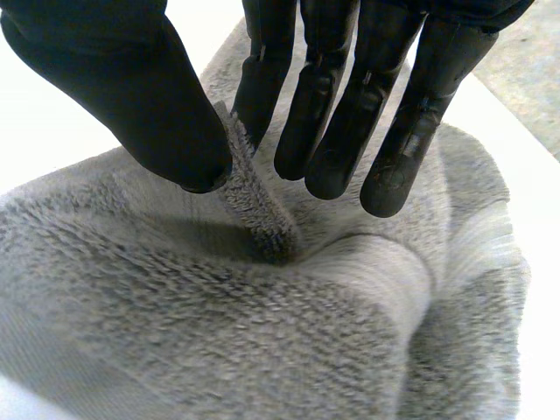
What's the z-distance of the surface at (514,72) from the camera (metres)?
0.68 metres

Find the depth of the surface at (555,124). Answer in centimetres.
63 centimetres

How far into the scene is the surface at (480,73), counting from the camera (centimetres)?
73 centimetres

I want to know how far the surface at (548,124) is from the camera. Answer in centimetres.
64 centimetres

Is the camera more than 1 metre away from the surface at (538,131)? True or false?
false

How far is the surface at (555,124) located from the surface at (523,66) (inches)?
5 inches

